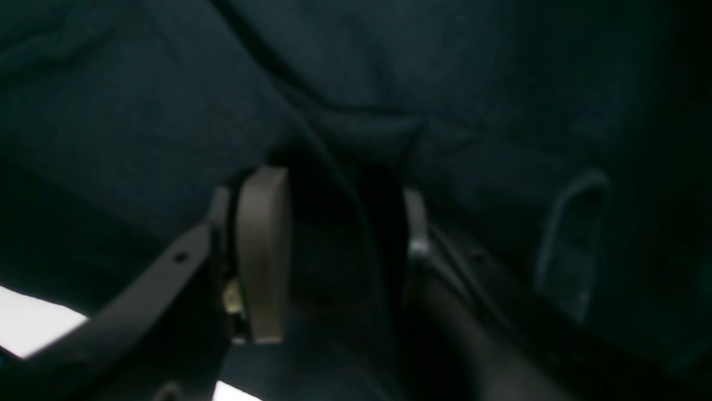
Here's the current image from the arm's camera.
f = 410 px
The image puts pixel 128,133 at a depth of fifteen centimetres.
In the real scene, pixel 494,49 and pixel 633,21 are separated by three centimetres, point to point.
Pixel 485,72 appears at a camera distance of eleven centimetres.
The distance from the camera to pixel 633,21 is ten centimetres.
